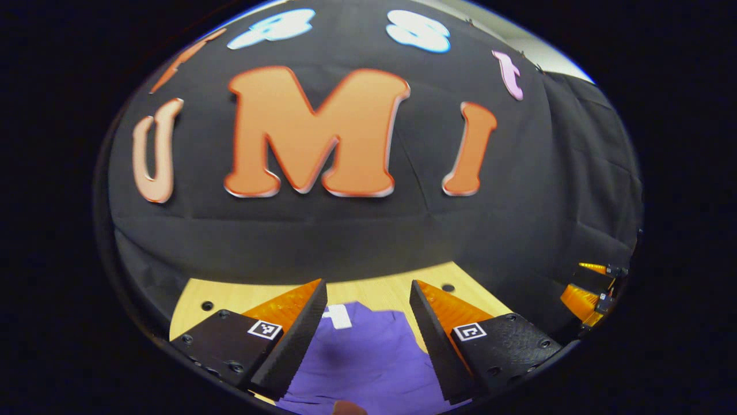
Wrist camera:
Compute the depth of pixel [338, 161] in camera coordinates.
(A) 0.16m
(B) 0.36m
(B)
Report the depth difference of pixel [358, 328] with respect to pixel [346, 99].
(A) 0.08m
(B) 0.12m
(B)
What's farther from the viewpoint: pixel [327, 243] or pixel [399, 138]?
(A) pixel [399, 138]
(B) pixel [327, 243]
(B)
